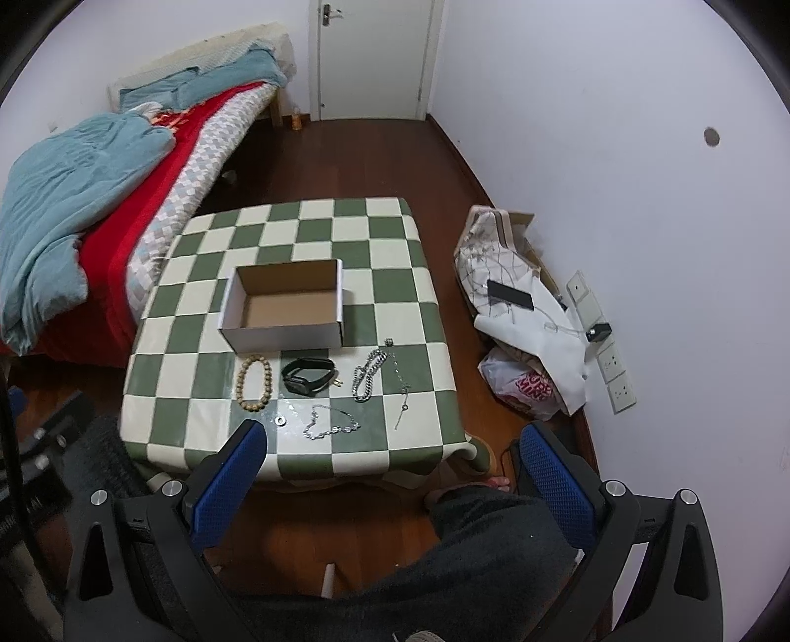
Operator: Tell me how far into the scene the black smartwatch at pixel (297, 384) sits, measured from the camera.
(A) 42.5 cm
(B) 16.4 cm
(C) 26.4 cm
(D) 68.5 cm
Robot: A
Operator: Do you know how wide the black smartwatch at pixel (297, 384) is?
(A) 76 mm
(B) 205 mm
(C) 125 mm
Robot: A
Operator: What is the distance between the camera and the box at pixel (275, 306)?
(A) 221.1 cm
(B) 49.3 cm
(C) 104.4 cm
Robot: B
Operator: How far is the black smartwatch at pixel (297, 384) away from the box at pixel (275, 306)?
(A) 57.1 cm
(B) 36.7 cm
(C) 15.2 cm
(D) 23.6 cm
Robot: C
